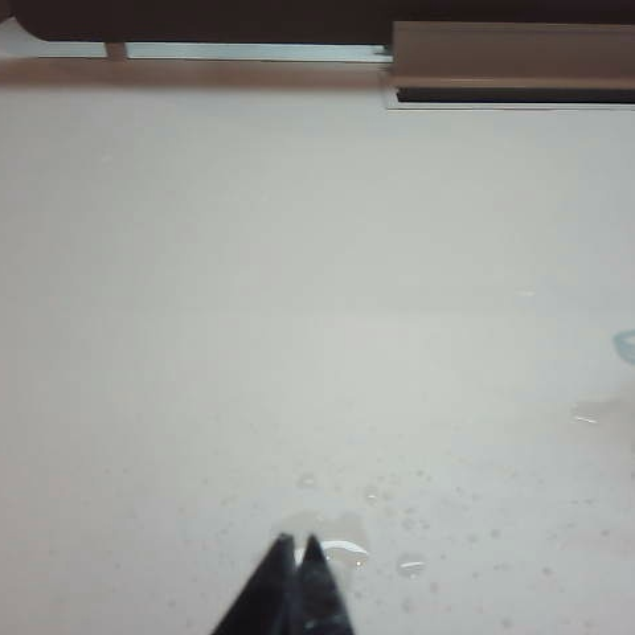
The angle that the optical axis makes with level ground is 38°.
